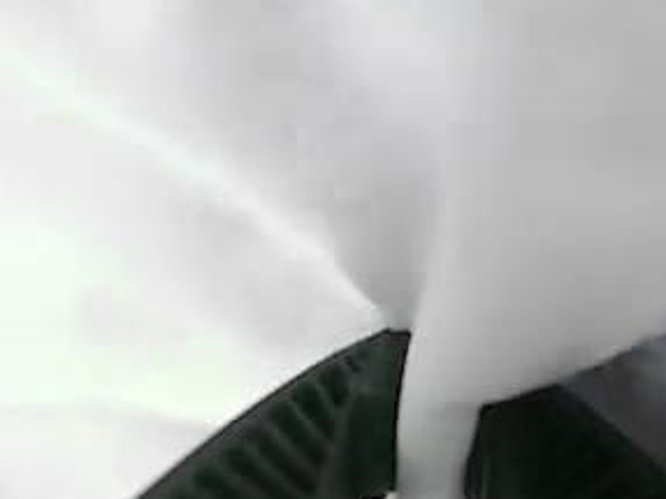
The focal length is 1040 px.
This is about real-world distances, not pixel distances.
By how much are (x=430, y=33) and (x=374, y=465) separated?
48 mm

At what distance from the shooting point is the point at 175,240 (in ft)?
0.43

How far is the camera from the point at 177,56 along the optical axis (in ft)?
0.37

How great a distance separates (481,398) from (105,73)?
56mm

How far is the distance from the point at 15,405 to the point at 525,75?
91 millimetres

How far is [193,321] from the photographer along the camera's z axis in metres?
0.14

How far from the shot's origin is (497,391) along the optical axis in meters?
0.12

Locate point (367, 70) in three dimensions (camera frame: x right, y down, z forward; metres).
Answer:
(0.004, -0.019, 0.109)

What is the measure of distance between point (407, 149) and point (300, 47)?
0.62 inches

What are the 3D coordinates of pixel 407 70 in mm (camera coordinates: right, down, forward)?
(8, -18, 107)

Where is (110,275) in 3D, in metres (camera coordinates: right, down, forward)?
(-0.027, 0.003, 0.137)

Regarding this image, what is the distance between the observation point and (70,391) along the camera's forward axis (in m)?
0.15

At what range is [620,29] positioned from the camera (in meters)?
0.10

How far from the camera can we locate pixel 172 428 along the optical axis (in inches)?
6.01

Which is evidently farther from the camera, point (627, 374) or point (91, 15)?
point (627, 374)

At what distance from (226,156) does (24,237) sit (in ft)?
0.10

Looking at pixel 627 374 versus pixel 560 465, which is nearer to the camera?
pixel 560 465

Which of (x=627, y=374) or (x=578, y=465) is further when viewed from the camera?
(x=627, y=374)

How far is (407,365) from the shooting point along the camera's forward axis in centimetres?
12.6

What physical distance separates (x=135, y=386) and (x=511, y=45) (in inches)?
2.97

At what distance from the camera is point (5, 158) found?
0.13 m
